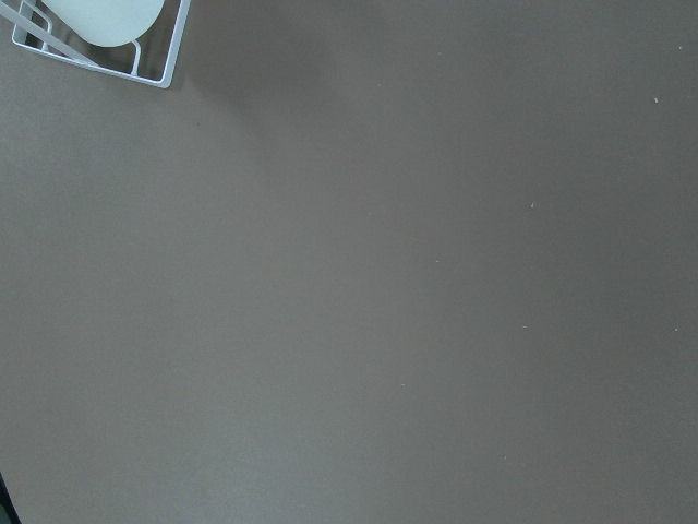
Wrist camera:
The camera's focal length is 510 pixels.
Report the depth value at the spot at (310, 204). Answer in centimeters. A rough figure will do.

42 centimeters

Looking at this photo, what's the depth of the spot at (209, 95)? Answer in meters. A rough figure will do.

0.42 meters

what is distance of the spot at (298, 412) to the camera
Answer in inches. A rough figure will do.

17 inches

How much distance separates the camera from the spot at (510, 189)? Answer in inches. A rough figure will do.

16 inches

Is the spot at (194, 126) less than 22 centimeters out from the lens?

no

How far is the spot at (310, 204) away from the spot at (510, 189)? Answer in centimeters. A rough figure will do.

17 centimeters

